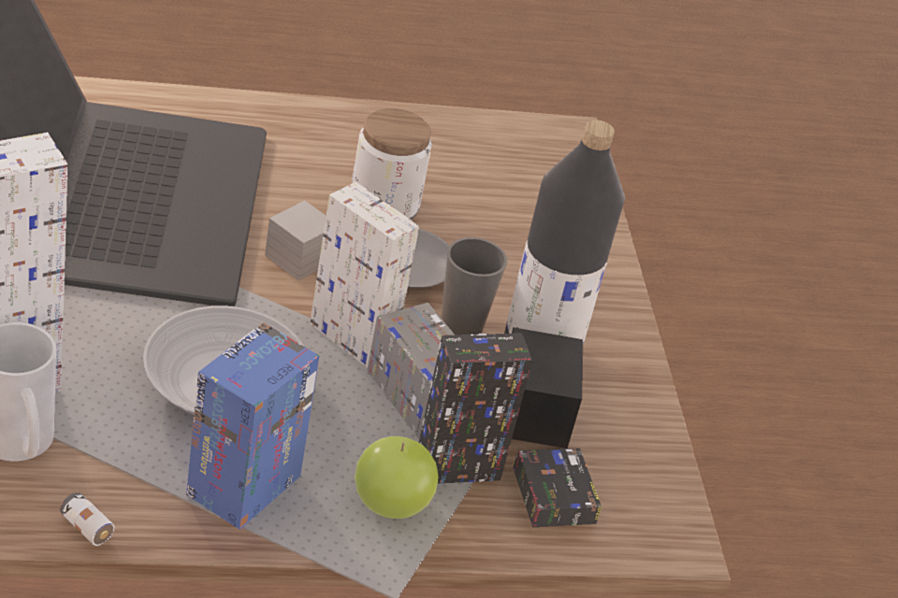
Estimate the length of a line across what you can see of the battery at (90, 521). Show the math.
Actual size ≈ 5.6 cm
Edge pixels: (66, 497), (107, 538)
Size in the image = √((107 − 66)² + (538 − 497)²) = 58 px
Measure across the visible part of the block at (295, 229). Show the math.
Actual size ≈ 8.1 cm
Edge pixels: (289, 272), (299, 203)
Size in the image = √((299 − 289)² + (272 − 203)²) = 70 px
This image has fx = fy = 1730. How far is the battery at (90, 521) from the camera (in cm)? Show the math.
Distance from the camera = focal length × actual size ÷ size in the image = 1730 × 5.6 ÷ 58 = 167.0 cm
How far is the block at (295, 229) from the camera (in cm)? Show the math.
Distance from the camera = focal length × actual size ÷ size in the image = 1730 × 8.1 ÷ 70 = 200.2 cm
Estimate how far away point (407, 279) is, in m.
1.82
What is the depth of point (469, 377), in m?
1.66
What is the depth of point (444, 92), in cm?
384.3
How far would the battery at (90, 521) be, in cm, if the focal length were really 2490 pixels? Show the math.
Distance from the camera = focal length × actual size ÷ size in the image = 2490 × 5.6 ÷ 58 = 240.4 cm
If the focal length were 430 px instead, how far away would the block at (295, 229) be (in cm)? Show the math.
Distance from the camera = focal length × actual size ÷ size in the image = 430 × 8.1 ÷ 70 = 49.8 cm
